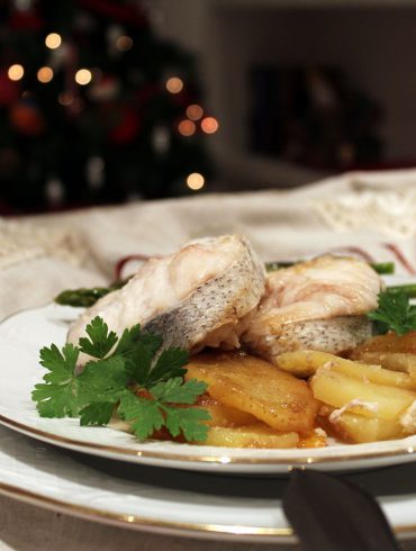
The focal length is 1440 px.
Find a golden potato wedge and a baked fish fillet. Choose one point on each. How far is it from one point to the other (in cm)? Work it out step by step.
Golden potato wedge: at (256, 389), depth ≈ 57.5 cm
Baked fish fillet: at (187, 296), depth ≈ 60.6 cm
Offset across the image ≈ 4.7 cm
Depth offset = 60.6 - 57.5 = 3.1 cm
Total distance = sqrt(offset across the image^2 + depth offset^2) = sqrt(4.7^2 + 3.1^2) = 5.6 cm
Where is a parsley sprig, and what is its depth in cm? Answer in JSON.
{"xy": [121, 385], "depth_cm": 58.4}
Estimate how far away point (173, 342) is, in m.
0.60
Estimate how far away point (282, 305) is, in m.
0.65
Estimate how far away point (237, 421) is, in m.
0.58
